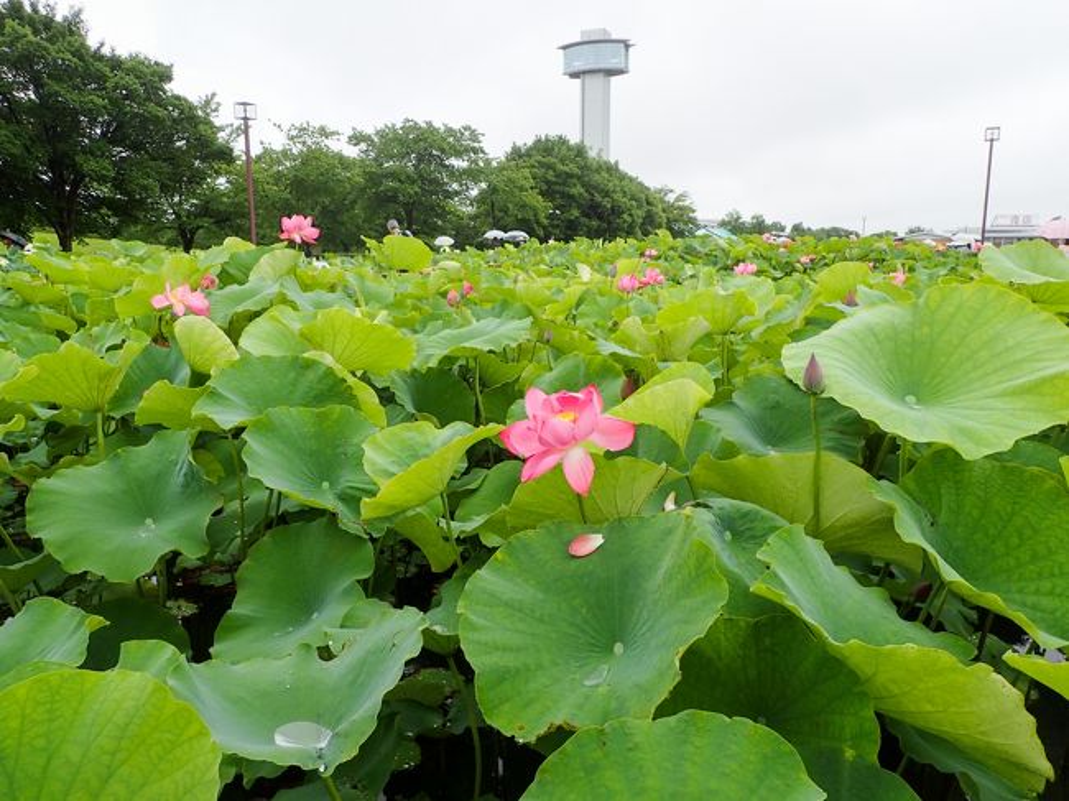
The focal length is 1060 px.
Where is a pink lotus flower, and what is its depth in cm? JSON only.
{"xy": [564, 435], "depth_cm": 176.1}
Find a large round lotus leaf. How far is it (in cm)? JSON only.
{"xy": [291, 691], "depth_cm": 175.3}
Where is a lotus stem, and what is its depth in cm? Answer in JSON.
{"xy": [816, 464], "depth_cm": 177.5}
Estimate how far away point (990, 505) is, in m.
1.77
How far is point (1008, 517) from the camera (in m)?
1.76
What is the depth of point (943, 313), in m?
1.82
